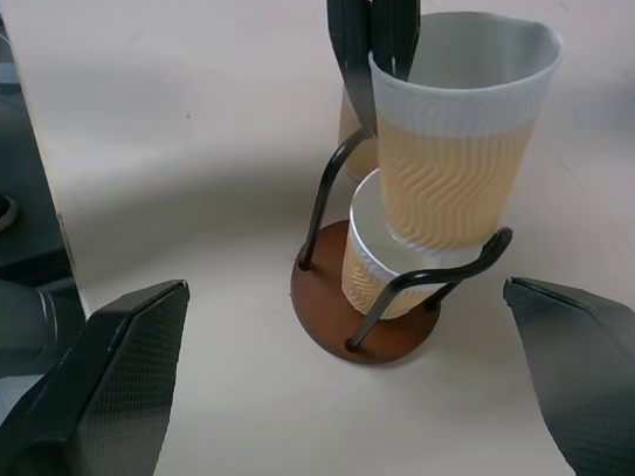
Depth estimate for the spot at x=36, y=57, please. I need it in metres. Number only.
0.386
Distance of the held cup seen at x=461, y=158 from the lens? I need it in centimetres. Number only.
17.1
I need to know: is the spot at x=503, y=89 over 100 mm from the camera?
Yep.
